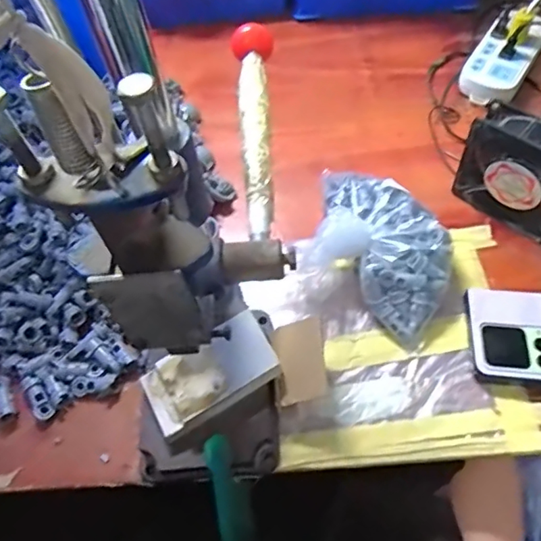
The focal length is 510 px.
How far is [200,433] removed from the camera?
45.2cm

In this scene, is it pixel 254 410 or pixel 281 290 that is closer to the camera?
pixel 254 410

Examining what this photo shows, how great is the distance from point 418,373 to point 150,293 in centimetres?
28.8

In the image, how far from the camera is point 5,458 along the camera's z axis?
19.59 inches

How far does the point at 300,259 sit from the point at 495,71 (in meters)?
0.410

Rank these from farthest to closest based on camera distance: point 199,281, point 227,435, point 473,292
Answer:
point 473,292, point 227,435, point 199,281

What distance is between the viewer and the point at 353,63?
73.6cm

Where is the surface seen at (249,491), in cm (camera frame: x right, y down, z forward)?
(-1.9, 20.6, 51.2)

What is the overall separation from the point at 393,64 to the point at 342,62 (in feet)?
0.250

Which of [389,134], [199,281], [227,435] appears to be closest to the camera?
[199,281]

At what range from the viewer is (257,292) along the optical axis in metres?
0.532

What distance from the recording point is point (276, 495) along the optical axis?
0.514 meters

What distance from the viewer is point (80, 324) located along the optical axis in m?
0.532

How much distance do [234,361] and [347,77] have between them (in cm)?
46.9

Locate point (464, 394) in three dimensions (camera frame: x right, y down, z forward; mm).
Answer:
(176, 111, 470)

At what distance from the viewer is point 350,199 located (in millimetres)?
538

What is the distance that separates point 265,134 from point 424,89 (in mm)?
419

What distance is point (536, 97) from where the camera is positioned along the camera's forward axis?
0.664 metres

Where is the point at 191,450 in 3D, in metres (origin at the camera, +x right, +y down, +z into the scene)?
(-0.064, 0.146, 0.443)

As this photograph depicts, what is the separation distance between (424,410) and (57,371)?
34.4cm

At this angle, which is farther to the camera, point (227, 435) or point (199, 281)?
point (227, 435)

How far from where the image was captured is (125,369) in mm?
509

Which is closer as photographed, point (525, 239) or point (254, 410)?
point (254, 410)
